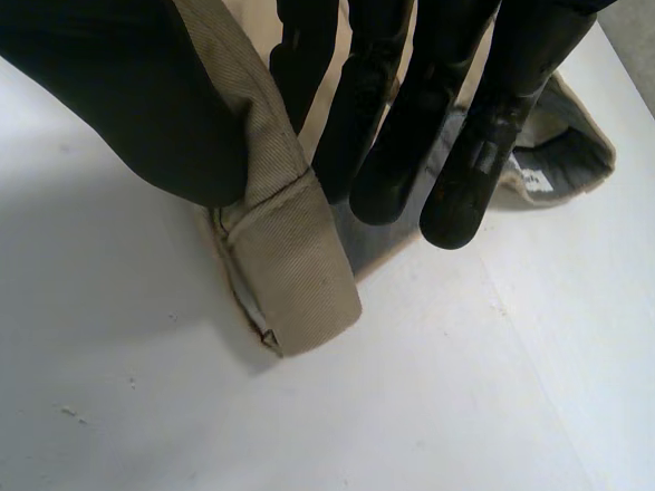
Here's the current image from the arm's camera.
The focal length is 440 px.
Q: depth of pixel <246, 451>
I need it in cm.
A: 13.4 cm
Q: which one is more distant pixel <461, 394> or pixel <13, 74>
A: Pixel <461, 394>
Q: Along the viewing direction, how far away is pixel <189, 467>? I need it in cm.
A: 12.3 cm
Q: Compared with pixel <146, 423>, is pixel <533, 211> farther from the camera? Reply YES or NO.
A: YES
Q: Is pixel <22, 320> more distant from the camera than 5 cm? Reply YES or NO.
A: YES
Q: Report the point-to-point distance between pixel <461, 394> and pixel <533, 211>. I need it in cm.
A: 15.8 cm
